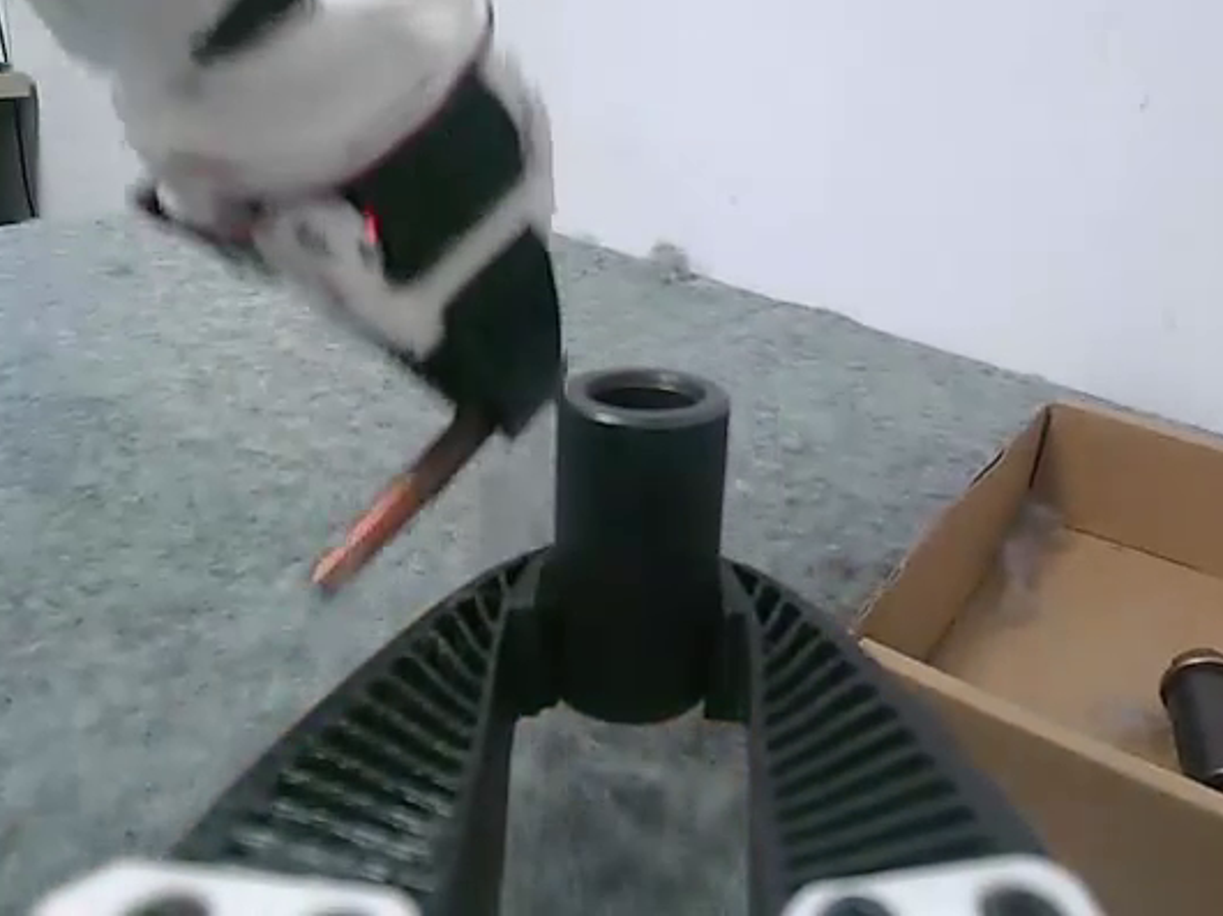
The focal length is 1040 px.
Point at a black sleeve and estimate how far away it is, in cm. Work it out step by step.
Position in the image: (638, 504)
Edges: (628, 720), (644, 368)
Size in pixels = √((644 − 628)² + (720 − 368)²) = 352 px
True size ≈ 3.9 cm
Depth = focal length × true size / size in pixels = 1040 × 3.9 / 352 = 11.5 cm
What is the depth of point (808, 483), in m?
0.357
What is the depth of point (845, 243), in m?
0.501
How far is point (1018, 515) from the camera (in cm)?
34.4
